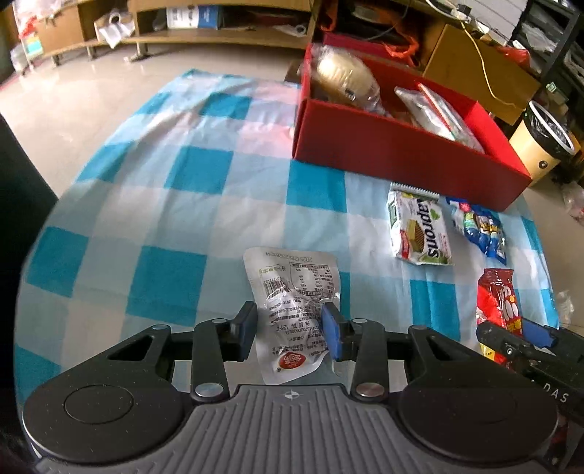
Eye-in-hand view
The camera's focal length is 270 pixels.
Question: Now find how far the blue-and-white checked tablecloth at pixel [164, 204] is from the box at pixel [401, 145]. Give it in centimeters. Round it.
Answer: About 22 cm.

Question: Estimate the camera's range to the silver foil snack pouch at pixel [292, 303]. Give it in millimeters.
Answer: Somewhere near 152 mm.

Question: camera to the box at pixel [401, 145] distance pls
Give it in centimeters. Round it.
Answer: Its depth is about 22 cm.

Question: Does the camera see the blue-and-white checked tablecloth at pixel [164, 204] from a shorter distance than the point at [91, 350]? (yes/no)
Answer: No.

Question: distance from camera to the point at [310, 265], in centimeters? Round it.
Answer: 18 cm, roughly.

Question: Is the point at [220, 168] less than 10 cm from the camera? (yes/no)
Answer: No.

